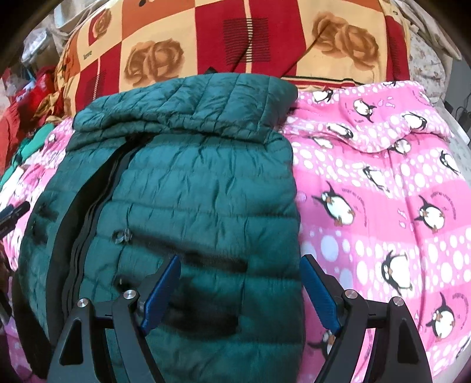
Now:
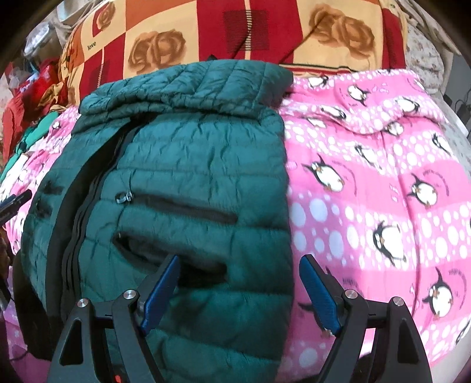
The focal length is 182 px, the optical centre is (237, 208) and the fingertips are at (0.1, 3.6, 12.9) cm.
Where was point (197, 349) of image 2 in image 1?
out of view
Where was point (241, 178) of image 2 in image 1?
[249, 220]
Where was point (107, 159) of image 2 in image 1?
[102, 186]
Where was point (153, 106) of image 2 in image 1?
[149, 126]
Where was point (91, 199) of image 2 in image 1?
[87, 232]
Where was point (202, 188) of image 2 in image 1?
[207, 231]
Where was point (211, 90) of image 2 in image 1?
[212, 110]
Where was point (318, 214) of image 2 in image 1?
[330, 253]
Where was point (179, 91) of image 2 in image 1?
[177, 110]
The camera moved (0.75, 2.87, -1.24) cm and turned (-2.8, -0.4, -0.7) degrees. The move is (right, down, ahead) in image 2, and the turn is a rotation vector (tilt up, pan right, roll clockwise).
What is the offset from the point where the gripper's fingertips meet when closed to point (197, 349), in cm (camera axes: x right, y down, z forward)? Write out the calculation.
Same point in image 1: out of view, so can't triangulate
Depth ≈ 9.6 cm
Right of the camera ≈ -2.8 cm
Down from the camera ≈ 9.7 cm
From the fingertips = (right, down, depth) - fingertips = (-2.8, 9.7, 9.6) - (0.1, 3.6, 12.9) = (-2.9, 6.1, -3.3) cm
Would the fingertips close on that exact spot? no
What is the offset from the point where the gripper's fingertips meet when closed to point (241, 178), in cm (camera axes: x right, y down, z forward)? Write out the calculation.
Same point in image 1: (249, 220)
Lens distortion: small
Corrected for the turn = (249, 220) rotated by (2.8, 0.4, 0.7) degrees = (250, 211)
Parallax in y = 211 - 178 = 33 px
Pixels from centre = 211 - 208 = 3 px
Depth = (focal length · move down - pixels from centre · move ahead) / parallax = (182 · 2.87 - 3 · (-1.24)) / 33 = (522.34 - (-3.72)) / 33 = 526.06 / 33 = 15.9 cm
Right of the camera = (x - centre x) · depth / focal length = (241 - 237) · 15.9 / 182 = 0.3 cm
Down from the camera = (y - centre y) · depth / focal length = (178 - 208) · 15.9 / 182 = -2.6 cm
From the fingertips = (right, down, depth) - fingertips = (0.3, -2.6, 15.9) - (0.1, 3.6, 12.9) = (0.2, -6.2, 3.0) cm
Would the fingertips close on that exact spot? no
